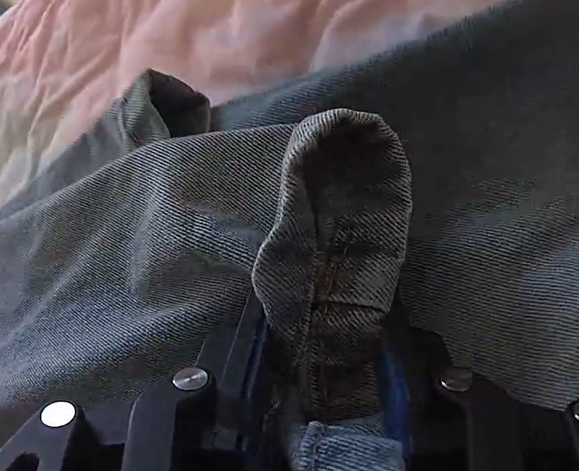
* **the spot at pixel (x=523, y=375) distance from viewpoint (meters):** 0.092
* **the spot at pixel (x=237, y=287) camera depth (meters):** 0.117
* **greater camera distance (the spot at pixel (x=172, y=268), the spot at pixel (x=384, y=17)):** spot at pixel (x=384, y=17)
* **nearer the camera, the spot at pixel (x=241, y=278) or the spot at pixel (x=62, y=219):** spot at pixel (x=241, y=278)
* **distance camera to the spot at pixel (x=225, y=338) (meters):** 0.099
